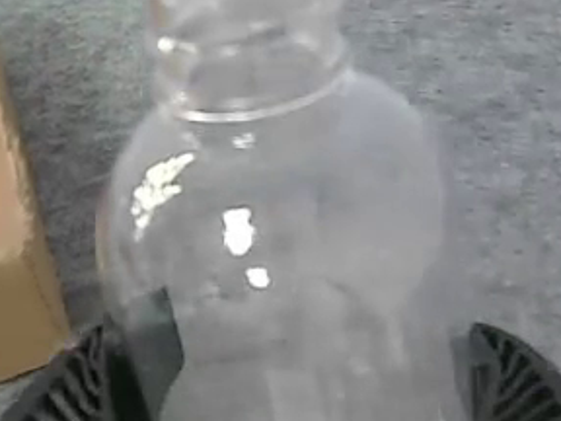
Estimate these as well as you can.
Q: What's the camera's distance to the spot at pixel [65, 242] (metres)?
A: Looking through the camera, the spot at pixel [65, 242] is about 0.312 metres away.
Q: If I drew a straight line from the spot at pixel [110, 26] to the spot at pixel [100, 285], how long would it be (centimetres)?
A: The actual distance between the spot at pixel [110, 26] and the spot at pixel [100, 285] is close to 14.0 centimetres.
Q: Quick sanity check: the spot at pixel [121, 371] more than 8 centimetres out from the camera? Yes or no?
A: Yes
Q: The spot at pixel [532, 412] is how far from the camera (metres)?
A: Seen from the camera, the spot at pixel [532, 412] lies at a depth of 0.104 metres.
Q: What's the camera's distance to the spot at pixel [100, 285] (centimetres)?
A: Measured from the camera, the spot at pixel [100, 285] is 29.8 centimetres away.
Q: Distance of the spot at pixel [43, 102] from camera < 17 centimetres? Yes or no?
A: No
